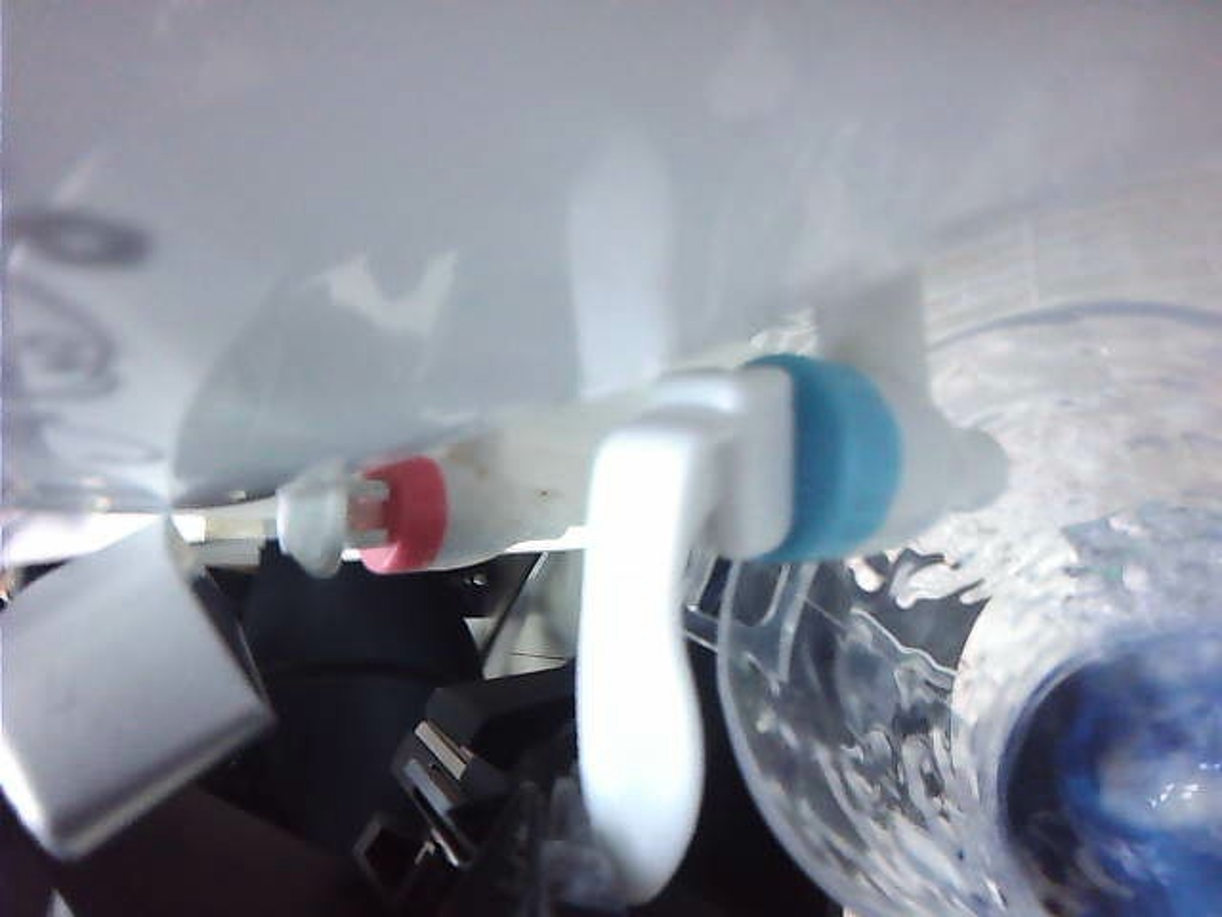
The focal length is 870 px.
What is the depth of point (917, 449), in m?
0.106
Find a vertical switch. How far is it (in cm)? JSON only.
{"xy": [642, 671], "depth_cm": 8.4}
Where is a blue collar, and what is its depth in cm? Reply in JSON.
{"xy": [827, 459], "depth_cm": 9.5}
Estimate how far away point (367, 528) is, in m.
0.176
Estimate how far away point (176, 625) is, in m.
0.092
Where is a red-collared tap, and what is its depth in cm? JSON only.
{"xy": [405, 514], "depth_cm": 17.9}
